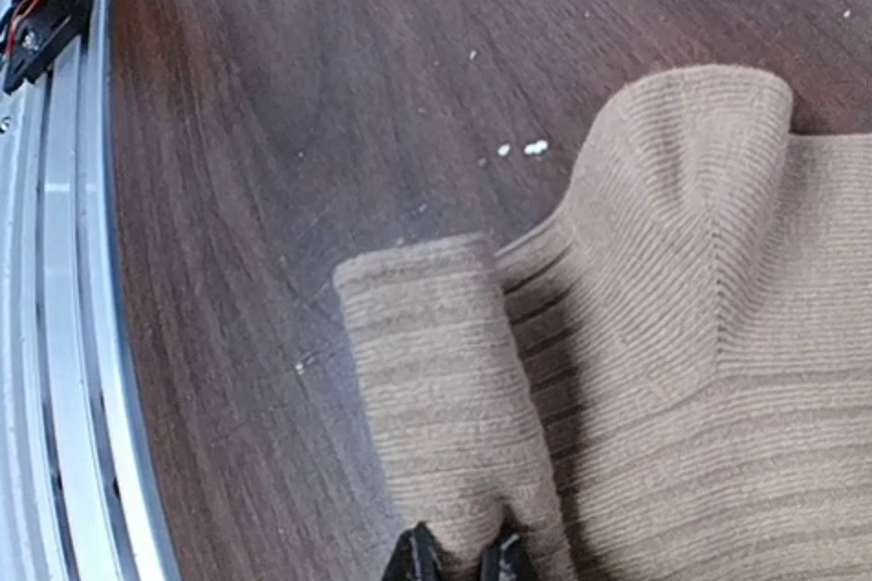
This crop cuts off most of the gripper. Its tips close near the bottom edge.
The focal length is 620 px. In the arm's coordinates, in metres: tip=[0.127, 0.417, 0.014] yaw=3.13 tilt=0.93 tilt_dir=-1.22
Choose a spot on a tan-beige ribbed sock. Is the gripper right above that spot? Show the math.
Tan-beige ribbed sock: at (733, 387)
Going straight down, the gripper lands at: (484, 551)
Offset right in the image ~ 0.046 m
Offset up in the image ~ 0.024 m
Image right, in the arm's axes = (cos(yaw), sin(yaw)) = (cos(3.13), sin(3.13)) = (-1.000, 0.012)
Image up, in the arm's axes = (-sin(yaw), cos(yaw)) = (-0.012, -1.000)
Move = offset right * image right + offset up * image up = 0.046 * (-1.000, 0.012) + 0.024 * (-0.012, -1.000) = (-0.046, -0.023) m
Goal = tip + move = (0.127, 0.417) + (-0.046, -0.023) = (0.081, 0.394) m
Length of the move = sqrt((-0.046)**2 + (-0.023)**2) = 0.051 m
Lined up (within 0.02 m)? 0.051 >= 0.02, so no
